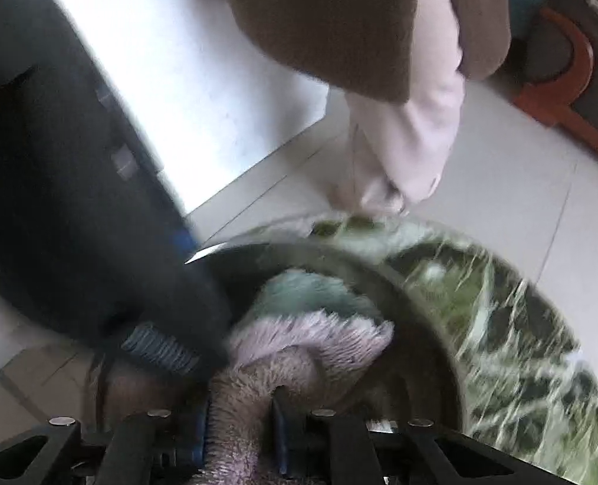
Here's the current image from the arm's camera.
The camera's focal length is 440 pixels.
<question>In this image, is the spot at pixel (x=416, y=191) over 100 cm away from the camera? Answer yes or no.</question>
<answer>No.</answer>
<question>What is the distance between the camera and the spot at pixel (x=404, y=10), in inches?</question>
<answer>About 14.7 in from the camera.</answer>
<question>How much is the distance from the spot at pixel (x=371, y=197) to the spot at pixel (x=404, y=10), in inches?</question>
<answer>The distance is about 17.3 in.</answer>
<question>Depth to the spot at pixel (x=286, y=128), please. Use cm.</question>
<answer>97.1 cm or so.</answer>
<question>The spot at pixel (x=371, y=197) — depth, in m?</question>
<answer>The depth is 0.790 m.</answer>
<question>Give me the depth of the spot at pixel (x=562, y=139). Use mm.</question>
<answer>That's 1236 mm.</answer>
